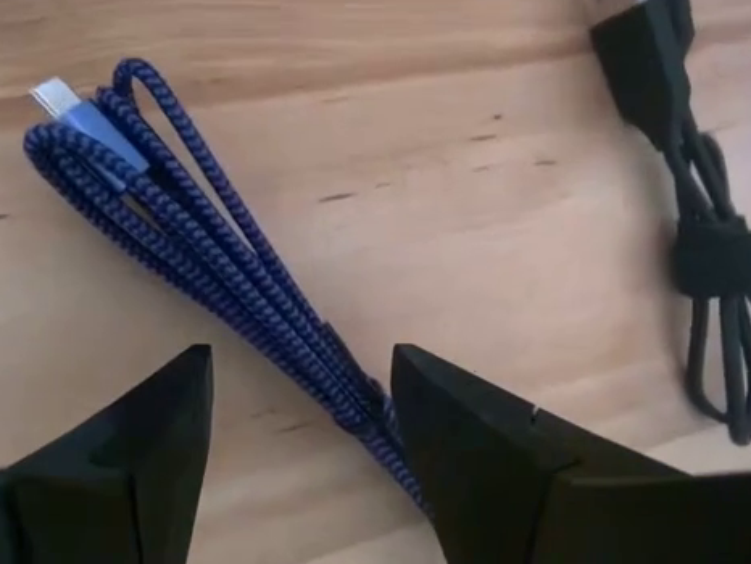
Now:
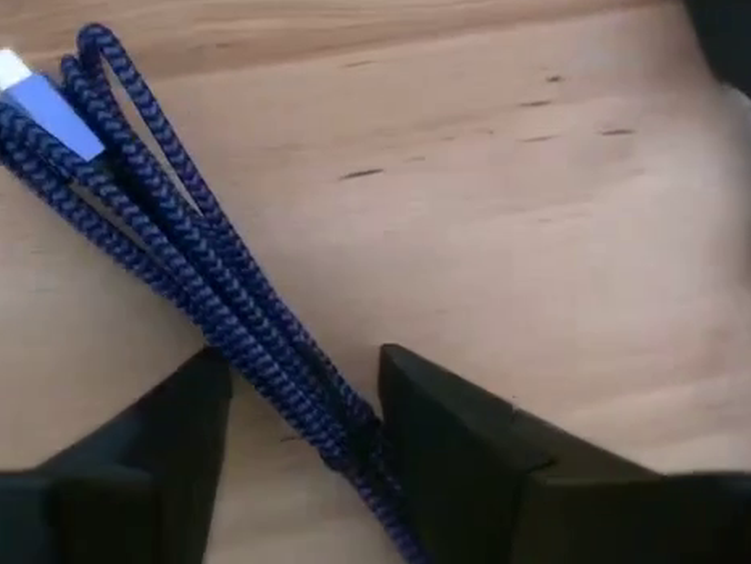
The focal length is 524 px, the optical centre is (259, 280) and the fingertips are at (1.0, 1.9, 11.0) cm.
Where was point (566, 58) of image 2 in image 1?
[504, 100]
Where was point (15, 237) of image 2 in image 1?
[28, 254]
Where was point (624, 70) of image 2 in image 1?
[551, 110]
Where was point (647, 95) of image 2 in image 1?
[569, 133]
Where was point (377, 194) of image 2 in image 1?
[351, 215]
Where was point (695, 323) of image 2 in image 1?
[608, 321]
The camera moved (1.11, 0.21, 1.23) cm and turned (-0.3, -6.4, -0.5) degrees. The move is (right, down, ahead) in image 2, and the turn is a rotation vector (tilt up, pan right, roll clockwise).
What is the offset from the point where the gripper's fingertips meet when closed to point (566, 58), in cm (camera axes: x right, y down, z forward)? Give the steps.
Same point in image 1: (504, 100)
Lens distortion: small
Without the rotation = (504, 100) rotated by (0.3, 6.4, 0.5) degrees = (582, 88)
Shift in y = 88 - 58 = 30 px
Pixels from centre = 88 - 280 = -192 px
Depth = (focal length * move down - pixels from centre * move ahead) / shift = (524 * 0.21 - (-192) * 1.23) / 30 = (110.04 - (-236.16)) / 30 = 346.2 / 30 = 11.5 cm
Right of the camera = (x - centre x) * depth / focal length = (566 - 259) * 11.5 / 524 = 6.7 cm
Down from the camera = (y - centre y) * depth / focal length = (58 - 280) * 11.5 / 524 = -4.9 cm
From the fingertips = (right, down, depth) - fingertips = (6.7, -4.9, 11.5) - (1.0, 1.9, 11.0) = (5.7, -6.8, 0.5) cm
Would the fingertips close on that exact spot? no
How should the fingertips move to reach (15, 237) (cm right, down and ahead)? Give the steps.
Same point in image 1: (28, 254)
Lens distortion: small
Without the rotation = (28, 254) rotated by (0.3, 6.4, 0.5) degrees = (95, 251)
Shift in x = 95 - 15 = 80 px
Pixels from centre = 95 - 259 = -164 px
Depth = (focal length * move right - pixels from centre * move ahead) / shift = (524 * 1.11 - (-164) * 1.23) / 80 = (581.64 - (-201.72)) / 80 = 783.36 / 80 = 9.8 cm
Right of the camera = (x - centre x) * depth / focal length = (15 - 259) * 9.8 / 524 = -4.6 cm
Down from the camera = (y - centre y) * depth / focal length = (237 - 280) * 9.8 / 524 = -0.8 cm
From the fingertips = (right, down, depth) - fingertips = (-4.6, -0.8, 9.8) - (1.0, 1.9, 11.0) = (-5.6, -2.7, -1.2) cm
Would the fingertips close on that exact spot? no
